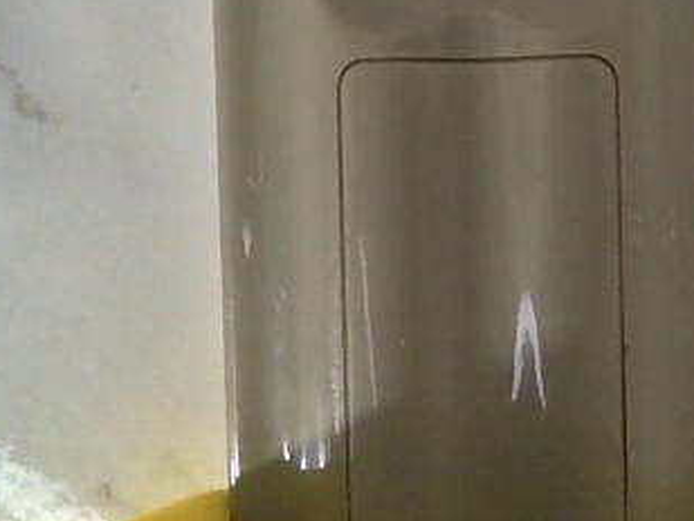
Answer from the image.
Prompt: Estimate the camera's range to pixel x=522, y=77.
1. 7.3cm
2. 13.4cm
Response: 1

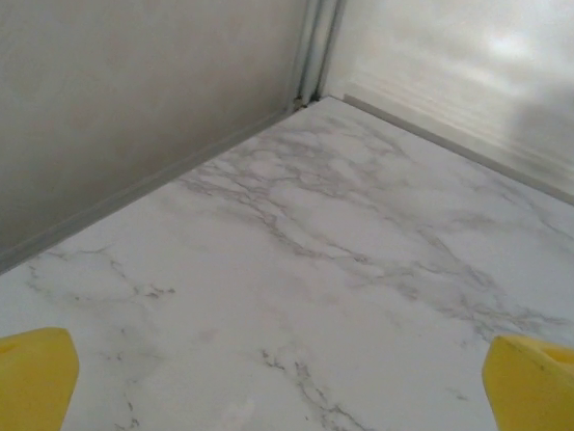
Prompt: Estimate the camera's range to pixel x=77, y=244.
1. 15.6cm
2. 25.0cm
3. 9.7cm
4. 40.0cm
Response: 2

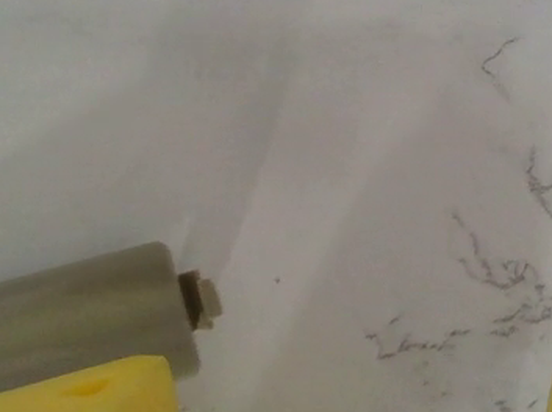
Prompt: Estimate the camera's range to pixel x=24, y=108.
1. 7.1cm
2. 11.1cm
Response: 2

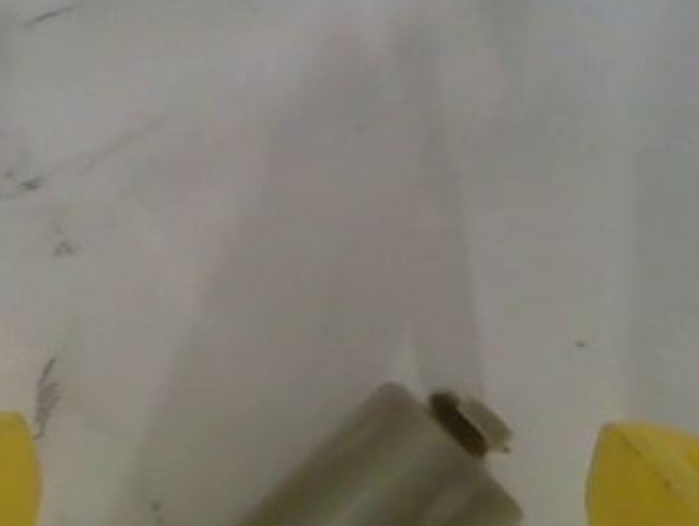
Prompt: Estimate the camera's range to pixel x=647, y=125.
1. 16.6cm
2. 11.0cm
Response: 2

